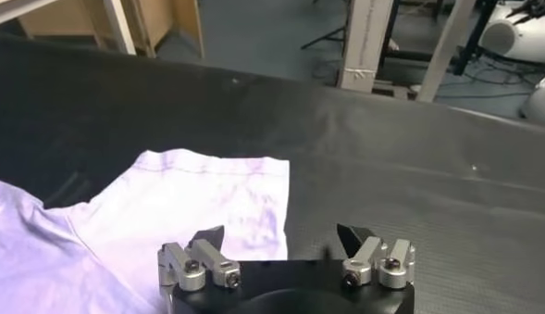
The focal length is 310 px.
Question: How far away from the viewer does the point at (314, 161) sit?
Answer: 30.3 cm

Question: How far away from the viewer does the sleeve seen at (201, 202) sit?
Answer: 26.2 cm

Question: How far away from the viewer does the point at (358, 219) sit?
Answer: 25.6 cm

Question: How far away from the viewer does the point at (49, 73) sit?
Answer: 41.6 cm

Question: How far away from the viewer does the point at (43, 83) sit?
Answer: 39.9 cm

